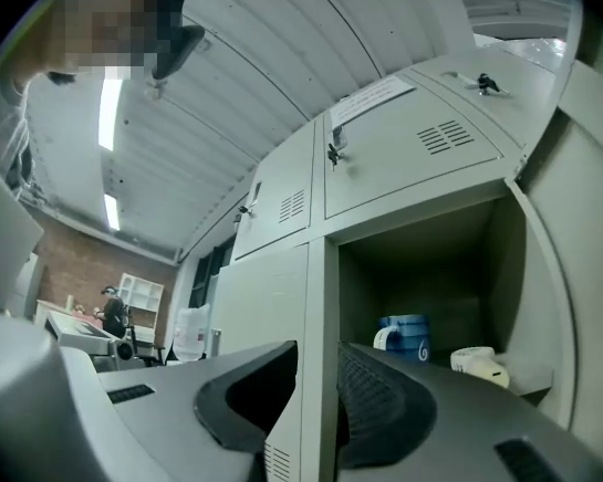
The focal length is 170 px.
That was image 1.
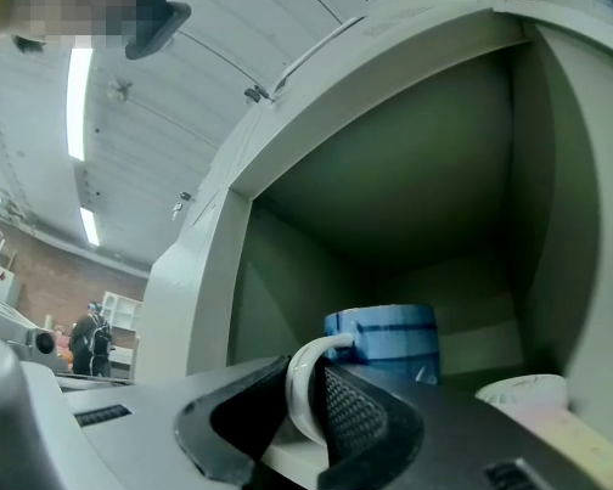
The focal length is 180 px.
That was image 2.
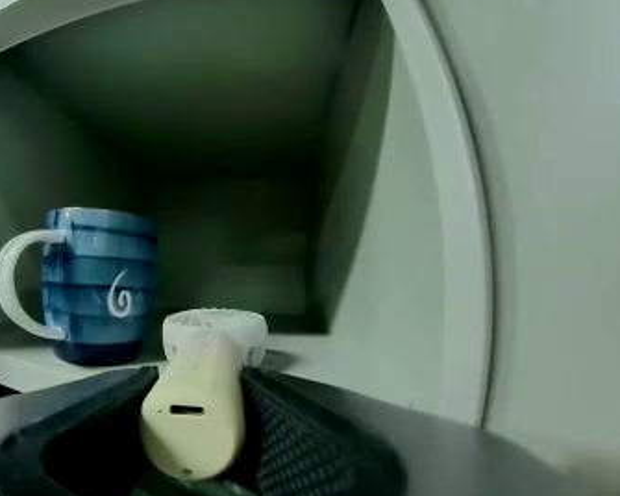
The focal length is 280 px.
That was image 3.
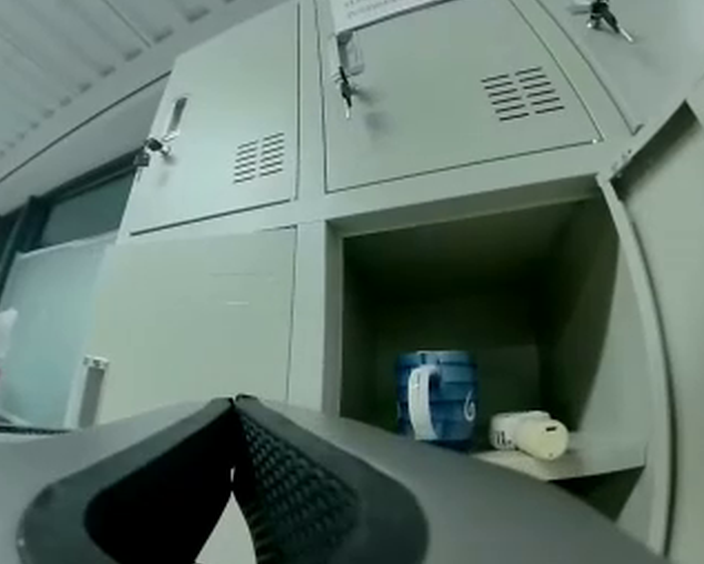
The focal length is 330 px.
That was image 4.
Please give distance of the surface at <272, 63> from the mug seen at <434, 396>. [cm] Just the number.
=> 48.1
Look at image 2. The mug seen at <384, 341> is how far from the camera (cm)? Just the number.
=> 8.3
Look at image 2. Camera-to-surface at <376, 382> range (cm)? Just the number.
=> 6.5
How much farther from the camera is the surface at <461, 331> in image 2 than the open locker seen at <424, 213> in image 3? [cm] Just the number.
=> 14.8
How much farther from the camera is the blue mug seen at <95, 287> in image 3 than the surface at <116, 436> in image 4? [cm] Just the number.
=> 4.6
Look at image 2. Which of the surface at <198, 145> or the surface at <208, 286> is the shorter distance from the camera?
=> surface at <208, 286>
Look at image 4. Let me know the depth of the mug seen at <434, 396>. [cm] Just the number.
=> 30.9
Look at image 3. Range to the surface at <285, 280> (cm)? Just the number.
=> 47.3
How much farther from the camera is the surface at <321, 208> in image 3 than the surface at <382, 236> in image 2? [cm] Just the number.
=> 8.5
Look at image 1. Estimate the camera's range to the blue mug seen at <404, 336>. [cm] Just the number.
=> 16.6
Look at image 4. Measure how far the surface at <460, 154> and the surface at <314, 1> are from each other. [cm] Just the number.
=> 42.4
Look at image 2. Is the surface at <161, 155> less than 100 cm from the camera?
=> Nope.
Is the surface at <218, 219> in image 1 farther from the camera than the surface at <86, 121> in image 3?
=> Yep.
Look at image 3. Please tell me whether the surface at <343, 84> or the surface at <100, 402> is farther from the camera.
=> surface at <343, 84>
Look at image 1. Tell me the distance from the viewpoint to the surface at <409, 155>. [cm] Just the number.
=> 20.2
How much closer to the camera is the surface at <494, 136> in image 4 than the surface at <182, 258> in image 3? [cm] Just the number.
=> 14.9
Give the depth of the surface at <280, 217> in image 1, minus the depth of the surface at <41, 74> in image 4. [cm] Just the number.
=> -90.9
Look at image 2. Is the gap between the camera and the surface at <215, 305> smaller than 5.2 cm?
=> Nope.
